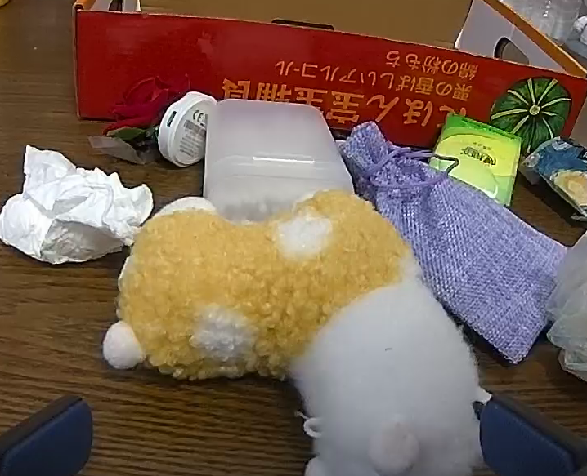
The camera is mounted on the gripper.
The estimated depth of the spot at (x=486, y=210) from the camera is 11.2 inches.
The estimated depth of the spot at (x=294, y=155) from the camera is 10.6 inches.
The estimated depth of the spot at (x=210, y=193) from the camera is 9.8 inches.
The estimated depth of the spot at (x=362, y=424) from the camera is 6.4 inches.
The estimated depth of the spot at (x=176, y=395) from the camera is 8.3 inches.
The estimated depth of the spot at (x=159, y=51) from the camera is 13.0 inches.
